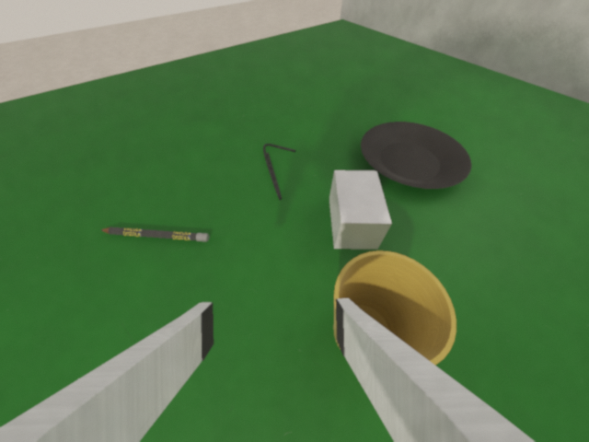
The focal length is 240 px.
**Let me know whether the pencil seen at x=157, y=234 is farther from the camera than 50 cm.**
nope

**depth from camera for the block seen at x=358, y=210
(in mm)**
264 mm

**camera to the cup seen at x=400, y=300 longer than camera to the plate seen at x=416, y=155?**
nope

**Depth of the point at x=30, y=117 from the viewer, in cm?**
46.6 cm

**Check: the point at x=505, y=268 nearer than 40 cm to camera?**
yep

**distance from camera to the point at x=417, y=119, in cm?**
47.4 cm

